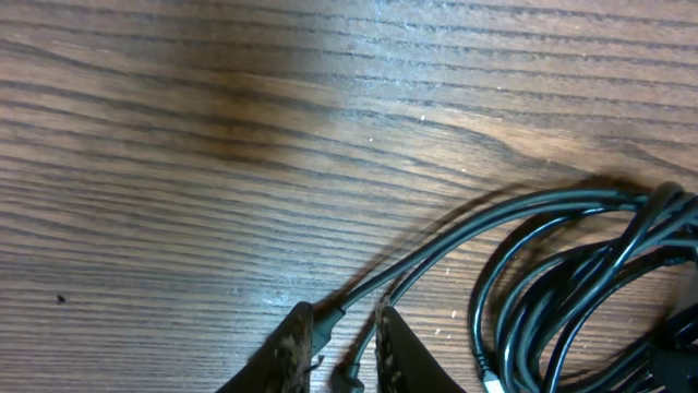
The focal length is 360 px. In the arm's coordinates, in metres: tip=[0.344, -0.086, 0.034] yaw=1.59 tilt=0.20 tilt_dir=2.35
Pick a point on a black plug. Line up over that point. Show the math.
Black plug: at (347, 376)
Where the gripper would land: (331, 250)
Gap right in the image ≈ 0.006 m
Gap up in the image ≈ -0.062 m
Image right, in the arm's axes = (cos(yaw), sin(yaw)) = (cos(1.59), sin(1.59)) = (-0.019, 1.000)
Image up, in the arm's axes = (-sin(yaw), cos(yaw)) = (-1.000, -0.019)
Move = gap right × image right + gap up × image up = 0.006 × (-0.019, 1.000) + (-0.062) × (-1.000, -0.019) = (0.062, 0.007) m
Target = tip + move = (0.344, -0.086) + (0.062, 0.007) = (0.406, -0.079) m
Length of the move = √(0.062² + 0.007²) = 0.062 m
Lined up already (within 0.02 m)? 0.062 ≥ 0.02, so no
